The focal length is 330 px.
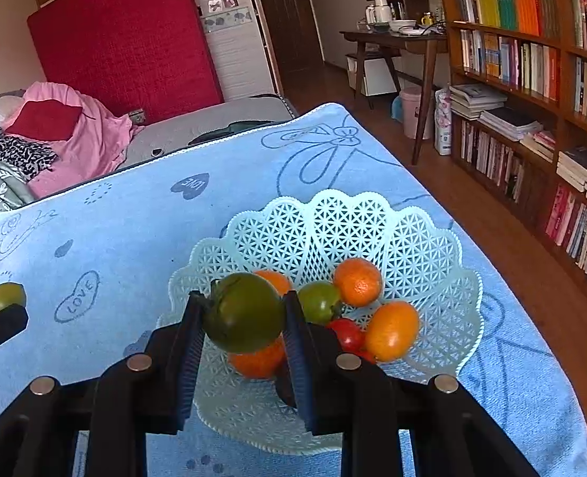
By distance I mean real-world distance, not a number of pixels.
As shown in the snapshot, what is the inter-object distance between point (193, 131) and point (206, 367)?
1.882 m

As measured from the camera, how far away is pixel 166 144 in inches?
68.26

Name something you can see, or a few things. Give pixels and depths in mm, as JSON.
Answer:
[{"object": "pale lattice basket", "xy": [350, 217], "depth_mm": 290}, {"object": "dark green tomato", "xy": [243, 319], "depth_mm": 107}]

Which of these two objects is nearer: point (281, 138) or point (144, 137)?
point (281, 138)

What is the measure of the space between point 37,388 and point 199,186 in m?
0.429

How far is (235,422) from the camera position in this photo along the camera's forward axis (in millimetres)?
151

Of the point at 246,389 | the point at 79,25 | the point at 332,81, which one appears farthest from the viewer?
the point at 332,81

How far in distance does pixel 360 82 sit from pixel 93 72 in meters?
2.627

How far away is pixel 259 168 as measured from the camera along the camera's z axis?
1.518 feet

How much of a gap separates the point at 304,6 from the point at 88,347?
582.7 centimetres

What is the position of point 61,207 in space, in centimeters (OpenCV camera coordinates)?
(-43.7, -5.5, 50.2)

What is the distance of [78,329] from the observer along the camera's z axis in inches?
11.10

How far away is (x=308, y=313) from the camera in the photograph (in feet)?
0.754

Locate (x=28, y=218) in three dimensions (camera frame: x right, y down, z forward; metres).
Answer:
(-0.520, -0.033, 0.487)

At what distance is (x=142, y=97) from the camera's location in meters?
2.734

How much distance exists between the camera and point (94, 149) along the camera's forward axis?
1.550m

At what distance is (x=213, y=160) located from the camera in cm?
52.7

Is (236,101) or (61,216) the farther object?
(236,101)
